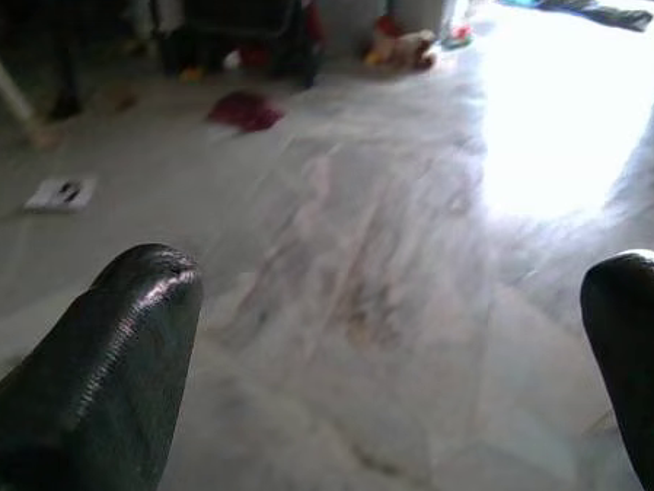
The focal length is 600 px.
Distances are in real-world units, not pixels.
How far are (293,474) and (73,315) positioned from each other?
0.926 m

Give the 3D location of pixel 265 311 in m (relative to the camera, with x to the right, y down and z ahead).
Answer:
(-0.120, 0.131, 1.196)

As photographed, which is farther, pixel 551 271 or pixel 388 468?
pixel 551 271

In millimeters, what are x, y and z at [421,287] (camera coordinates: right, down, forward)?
(203, 91, 1264)

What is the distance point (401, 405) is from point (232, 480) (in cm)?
30.8

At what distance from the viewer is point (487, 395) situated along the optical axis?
1.057 m

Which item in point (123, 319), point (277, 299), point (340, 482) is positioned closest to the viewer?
point (123, 319)

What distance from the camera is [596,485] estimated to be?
93.1cm

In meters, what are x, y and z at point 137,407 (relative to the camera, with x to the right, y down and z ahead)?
(-0.023, 0.020, 0.075)

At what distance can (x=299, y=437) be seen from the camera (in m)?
0.982

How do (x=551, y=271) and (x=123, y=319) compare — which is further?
(x=551, y=271)

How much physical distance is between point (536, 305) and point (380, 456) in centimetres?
49.9

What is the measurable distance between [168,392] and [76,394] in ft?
0.086

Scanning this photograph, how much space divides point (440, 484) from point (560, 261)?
2.125 ft

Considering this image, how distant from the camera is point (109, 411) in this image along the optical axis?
2.63 inches

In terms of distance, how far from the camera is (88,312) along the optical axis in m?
0.078

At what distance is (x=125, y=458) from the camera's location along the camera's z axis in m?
0.072

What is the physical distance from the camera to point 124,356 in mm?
72

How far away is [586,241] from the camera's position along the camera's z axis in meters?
1.409

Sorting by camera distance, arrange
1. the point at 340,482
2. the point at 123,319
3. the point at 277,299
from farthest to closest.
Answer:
the point at 277,299 > the point at 340,482 > the point at 123,319

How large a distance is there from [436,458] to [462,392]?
0.475 ft

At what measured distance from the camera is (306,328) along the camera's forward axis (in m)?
1.162
